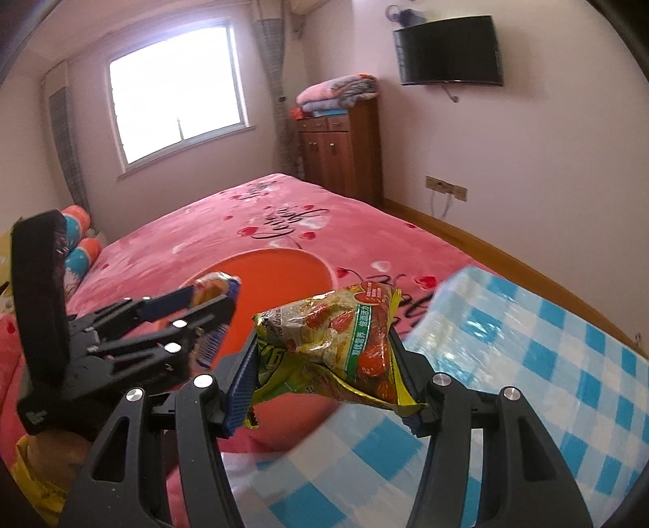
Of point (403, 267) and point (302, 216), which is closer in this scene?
point (403, 267)

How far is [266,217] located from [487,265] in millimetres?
1379

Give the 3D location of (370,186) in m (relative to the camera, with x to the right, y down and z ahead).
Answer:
(0.361, -0.688, 1.990)

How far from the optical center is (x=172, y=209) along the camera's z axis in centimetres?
217.0

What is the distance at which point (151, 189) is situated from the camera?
1.96 meters

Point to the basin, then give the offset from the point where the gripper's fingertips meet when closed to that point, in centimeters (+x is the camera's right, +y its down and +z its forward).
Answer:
(280,276), offset (-6.4, -2.7, 20.7)

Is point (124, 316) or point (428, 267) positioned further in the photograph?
point (428, 267)

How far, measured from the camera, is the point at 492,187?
1187 millimetres

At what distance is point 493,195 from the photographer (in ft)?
3.95

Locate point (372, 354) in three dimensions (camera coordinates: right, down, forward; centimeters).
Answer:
(1.6, 3.0, 8.4)

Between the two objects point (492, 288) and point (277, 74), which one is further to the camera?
point (277, 74)

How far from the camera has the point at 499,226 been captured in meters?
1.25

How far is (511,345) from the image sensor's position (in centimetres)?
27.4

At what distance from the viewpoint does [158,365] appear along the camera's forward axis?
92 millimetres

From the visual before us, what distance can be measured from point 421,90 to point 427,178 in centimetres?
64.4

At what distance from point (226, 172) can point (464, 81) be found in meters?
2.29

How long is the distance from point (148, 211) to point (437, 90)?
8.882ft

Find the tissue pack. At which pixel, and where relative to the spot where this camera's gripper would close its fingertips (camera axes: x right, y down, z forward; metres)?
[208,286], offset (-0.097, -0.023, 0.057)

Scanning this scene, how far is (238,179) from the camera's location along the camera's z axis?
2425 mm
